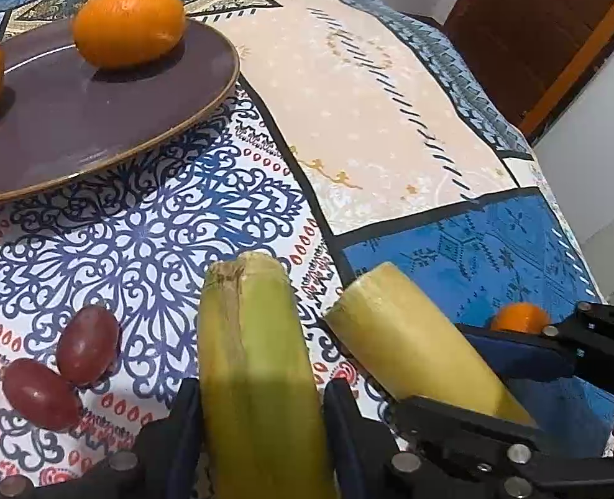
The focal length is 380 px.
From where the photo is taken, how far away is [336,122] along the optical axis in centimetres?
21.0

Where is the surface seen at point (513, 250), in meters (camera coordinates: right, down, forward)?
(0.125, -0.002, 0.208)

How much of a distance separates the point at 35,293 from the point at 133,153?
0.207ft

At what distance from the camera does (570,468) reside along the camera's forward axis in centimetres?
7.8

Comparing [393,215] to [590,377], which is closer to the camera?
[590,377]

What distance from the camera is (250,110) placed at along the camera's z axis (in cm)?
19.0

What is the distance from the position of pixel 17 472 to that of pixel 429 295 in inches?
7.22

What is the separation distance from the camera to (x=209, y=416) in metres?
0.093

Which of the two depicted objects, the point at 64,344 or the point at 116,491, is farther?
the point at 64,344

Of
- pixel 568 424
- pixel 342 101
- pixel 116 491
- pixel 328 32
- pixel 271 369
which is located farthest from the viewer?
pixel 328 32

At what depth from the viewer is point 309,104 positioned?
0.691ft

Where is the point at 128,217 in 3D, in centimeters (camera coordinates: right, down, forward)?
(-7.0, -1.4, 14.0)

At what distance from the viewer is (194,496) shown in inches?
3.77

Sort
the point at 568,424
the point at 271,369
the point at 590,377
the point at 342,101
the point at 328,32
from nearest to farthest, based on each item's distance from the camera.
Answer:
the point at 271,369 → the point at 590,377 → the point at 568,424 → the point at 342,101 → the point at 328,32

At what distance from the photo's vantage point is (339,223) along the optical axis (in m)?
0.172

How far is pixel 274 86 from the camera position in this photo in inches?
8.31

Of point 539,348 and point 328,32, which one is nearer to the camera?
point 539,348

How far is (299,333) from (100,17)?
0.596ft

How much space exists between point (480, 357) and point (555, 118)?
4.097ft

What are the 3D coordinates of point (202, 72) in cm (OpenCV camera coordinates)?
(-5.2, -9.5, 18.2)

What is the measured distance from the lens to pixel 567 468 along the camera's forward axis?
0.258ft

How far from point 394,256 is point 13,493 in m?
0.168
